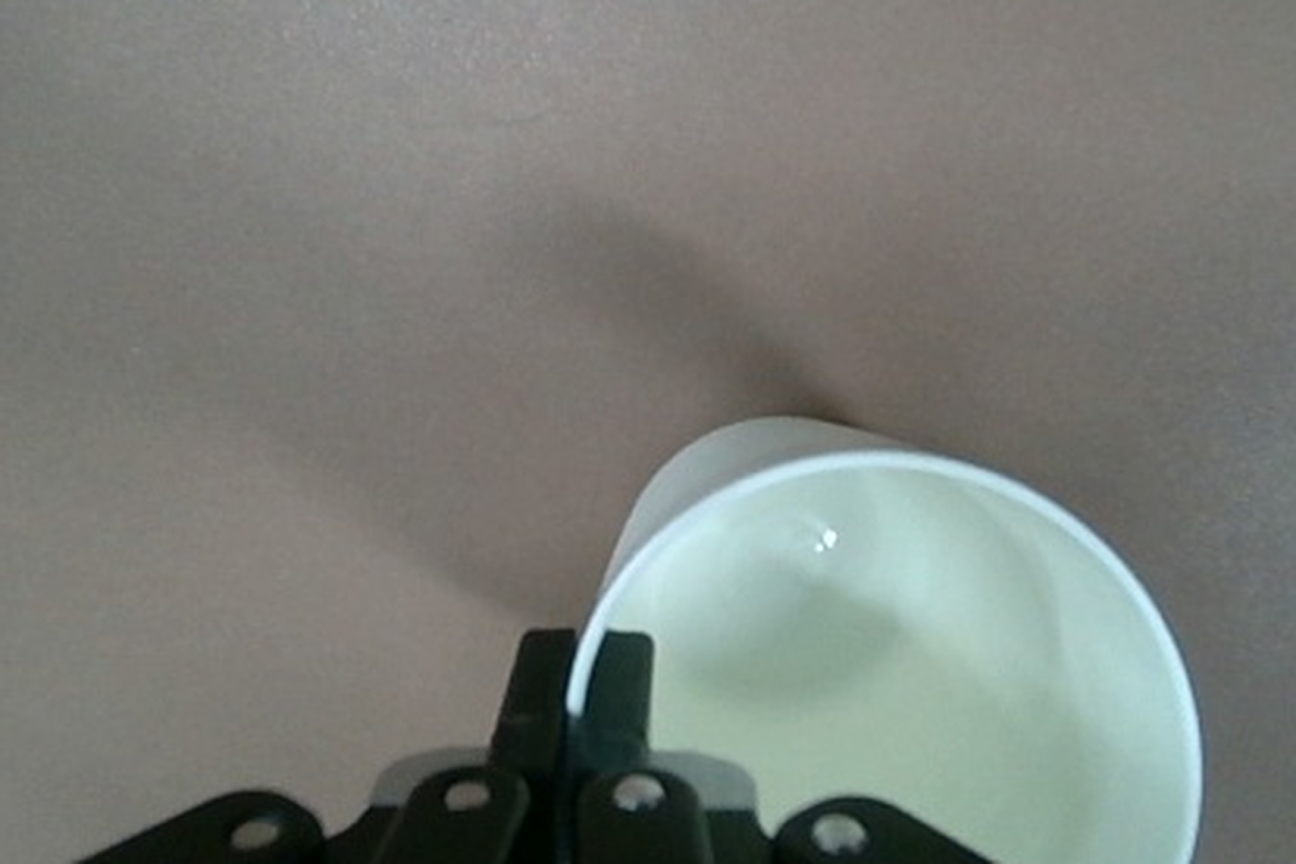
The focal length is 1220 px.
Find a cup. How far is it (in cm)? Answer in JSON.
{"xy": [874, 615], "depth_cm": 21.0}
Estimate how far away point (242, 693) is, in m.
0.23
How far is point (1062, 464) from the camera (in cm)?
21.6
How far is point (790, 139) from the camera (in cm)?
21.3
